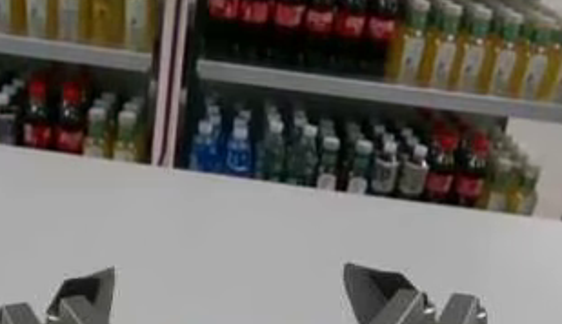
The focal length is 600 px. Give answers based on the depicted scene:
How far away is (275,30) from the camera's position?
1.348 meters

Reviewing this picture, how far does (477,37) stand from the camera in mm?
1371

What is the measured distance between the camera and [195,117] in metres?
1.382

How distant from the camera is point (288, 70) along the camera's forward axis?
134.1 centimetres

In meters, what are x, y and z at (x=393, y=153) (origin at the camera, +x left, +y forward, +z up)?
(-0.259, 1.428, 0.017)

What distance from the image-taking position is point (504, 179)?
1.469m

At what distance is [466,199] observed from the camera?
1483 millimetres

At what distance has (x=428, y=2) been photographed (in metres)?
1.358

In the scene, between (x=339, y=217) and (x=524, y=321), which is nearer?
(x=524, y=321)

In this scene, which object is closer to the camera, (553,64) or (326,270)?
(326,270)

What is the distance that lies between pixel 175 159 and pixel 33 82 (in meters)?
0.387

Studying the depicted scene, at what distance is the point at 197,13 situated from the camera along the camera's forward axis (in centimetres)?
123.9

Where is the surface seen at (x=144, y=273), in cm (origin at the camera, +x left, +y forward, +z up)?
(9.3, 40.3, -7.6)

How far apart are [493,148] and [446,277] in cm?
113.0

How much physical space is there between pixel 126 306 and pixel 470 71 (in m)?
1.186

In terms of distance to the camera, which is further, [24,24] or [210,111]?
[210,111]

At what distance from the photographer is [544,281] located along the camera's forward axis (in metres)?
0.495

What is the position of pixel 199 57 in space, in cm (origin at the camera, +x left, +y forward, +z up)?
(18.0, 131.0, 22.5)

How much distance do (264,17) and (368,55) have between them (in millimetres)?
251

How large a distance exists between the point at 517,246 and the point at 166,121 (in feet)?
2.832

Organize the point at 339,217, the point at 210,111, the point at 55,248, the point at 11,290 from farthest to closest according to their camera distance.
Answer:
1. the point at 210,111
2. the point at 339,217
3. the point at 55,248
4. the point at 11,290

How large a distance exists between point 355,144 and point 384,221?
890 mm

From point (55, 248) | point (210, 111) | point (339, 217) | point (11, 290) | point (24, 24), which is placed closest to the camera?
point (11, 290)
